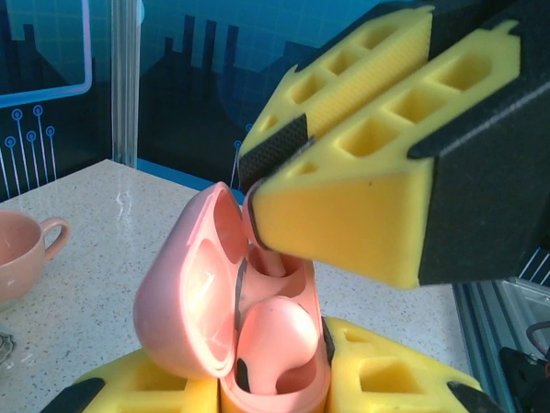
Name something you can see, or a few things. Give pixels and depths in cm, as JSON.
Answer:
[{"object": "pink case", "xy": [215, 304], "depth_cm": 6.8}]

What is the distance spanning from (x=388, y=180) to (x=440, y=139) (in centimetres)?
1.1

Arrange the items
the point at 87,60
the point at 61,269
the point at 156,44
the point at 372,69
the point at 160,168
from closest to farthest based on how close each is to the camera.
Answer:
the point at 372,69 < the point at 61,269 < the point at 87,60 < the point at 156,44 < the point at 160,168

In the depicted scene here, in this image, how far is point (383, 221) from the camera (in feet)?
0.23

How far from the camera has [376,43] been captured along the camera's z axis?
101 millimetres

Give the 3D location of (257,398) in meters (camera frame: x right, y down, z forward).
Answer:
(-0.003, 0.033, 0.061)

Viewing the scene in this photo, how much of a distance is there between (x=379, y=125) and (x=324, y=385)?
2.05 inches

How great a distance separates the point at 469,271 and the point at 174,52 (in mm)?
710

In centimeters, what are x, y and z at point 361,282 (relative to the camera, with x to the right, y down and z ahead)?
(13.3, 11.7, 55.1)

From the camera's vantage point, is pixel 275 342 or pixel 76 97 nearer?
pixel 275 342

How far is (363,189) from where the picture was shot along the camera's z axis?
0.07 meters

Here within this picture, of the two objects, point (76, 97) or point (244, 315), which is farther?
point (76, 97)

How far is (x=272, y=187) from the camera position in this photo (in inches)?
3.05

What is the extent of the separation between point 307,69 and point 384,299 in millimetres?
481

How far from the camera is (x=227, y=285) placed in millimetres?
76

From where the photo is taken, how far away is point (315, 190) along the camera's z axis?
7.2 centimetres

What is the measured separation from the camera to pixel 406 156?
0.209ft

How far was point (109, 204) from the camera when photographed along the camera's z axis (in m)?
0.60
